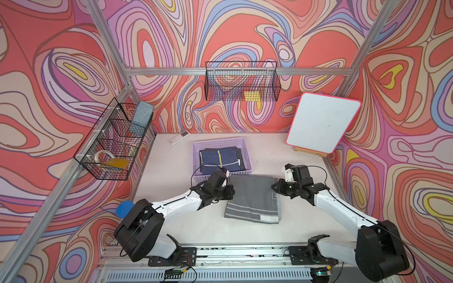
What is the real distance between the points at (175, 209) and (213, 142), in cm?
62.2
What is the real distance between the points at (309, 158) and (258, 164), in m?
0.34
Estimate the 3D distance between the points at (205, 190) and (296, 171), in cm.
37.6
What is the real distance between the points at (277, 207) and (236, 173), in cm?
26.9
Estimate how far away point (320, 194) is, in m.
0.59
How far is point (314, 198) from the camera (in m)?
0.61
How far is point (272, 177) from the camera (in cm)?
89.3
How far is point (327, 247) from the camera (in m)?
0.60
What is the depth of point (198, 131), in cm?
125.4
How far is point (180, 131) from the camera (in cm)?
125.6
